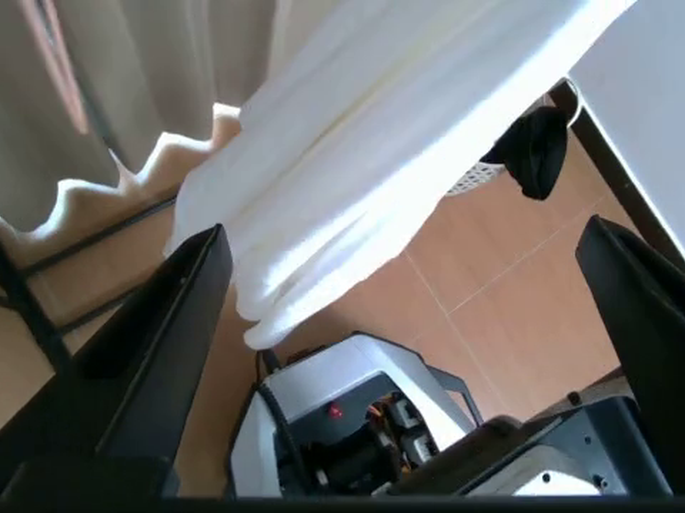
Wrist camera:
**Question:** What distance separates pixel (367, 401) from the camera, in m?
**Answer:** 1.037 metres

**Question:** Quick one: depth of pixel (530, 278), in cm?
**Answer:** 145.9 centimetres

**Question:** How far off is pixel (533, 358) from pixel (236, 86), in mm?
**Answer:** 1155 millimetres

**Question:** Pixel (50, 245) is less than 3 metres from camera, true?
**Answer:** yes

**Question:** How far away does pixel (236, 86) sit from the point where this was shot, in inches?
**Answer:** 48.5 inches

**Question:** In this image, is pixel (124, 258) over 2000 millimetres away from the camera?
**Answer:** no

